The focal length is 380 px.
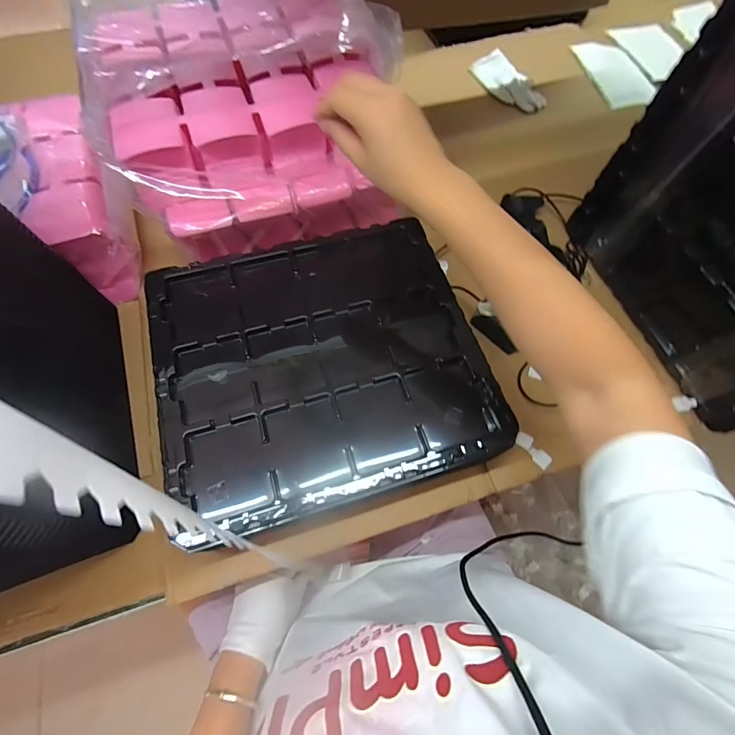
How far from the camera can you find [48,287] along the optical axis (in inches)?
15.68

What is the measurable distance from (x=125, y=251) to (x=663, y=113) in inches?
27.07

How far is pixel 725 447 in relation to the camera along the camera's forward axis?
48.90 inches

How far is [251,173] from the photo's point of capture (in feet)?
1.586

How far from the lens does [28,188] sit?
0.469 meters

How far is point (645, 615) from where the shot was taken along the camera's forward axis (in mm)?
208

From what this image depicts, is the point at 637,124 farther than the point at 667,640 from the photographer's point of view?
Yes

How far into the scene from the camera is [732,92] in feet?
1.217

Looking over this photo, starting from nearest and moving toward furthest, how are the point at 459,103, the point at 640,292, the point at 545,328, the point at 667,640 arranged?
the point at 667,640 → the point at 545,328 → the point at 640,292 → the point at 459,103

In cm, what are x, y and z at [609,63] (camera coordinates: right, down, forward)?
(50.8, -63.8, 79.4)

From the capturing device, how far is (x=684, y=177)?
437mm

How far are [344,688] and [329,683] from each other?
0.017 metres

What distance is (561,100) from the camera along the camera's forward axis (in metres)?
0.756

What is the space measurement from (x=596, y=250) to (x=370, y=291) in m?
0.357

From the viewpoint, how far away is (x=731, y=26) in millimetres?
357

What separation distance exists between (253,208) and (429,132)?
0.267 metres

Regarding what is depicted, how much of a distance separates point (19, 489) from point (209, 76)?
0.531 metres

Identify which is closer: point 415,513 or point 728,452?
point 415,513

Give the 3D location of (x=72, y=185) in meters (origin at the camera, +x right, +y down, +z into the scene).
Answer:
(-0.383, -0.237, 0.492)

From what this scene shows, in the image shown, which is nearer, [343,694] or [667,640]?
[667,640]

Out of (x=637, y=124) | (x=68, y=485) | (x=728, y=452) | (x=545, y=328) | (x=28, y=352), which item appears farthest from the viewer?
(x=728, y=452)

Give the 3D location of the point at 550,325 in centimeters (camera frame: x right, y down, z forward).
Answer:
(14.9, -3.4, 30.7)

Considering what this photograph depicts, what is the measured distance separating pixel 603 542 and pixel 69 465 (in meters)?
0.296
